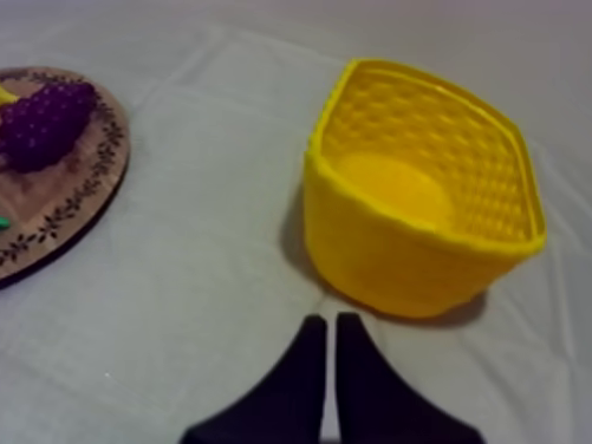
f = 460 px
(1) For the yellow basket located at [450, 237], is its width over 300 millimetres?
Solution: Nope
(2) How far off is the yellow basket located at [450, 237] from the board located at [51, 201] (millimetres)?
Solution: 302
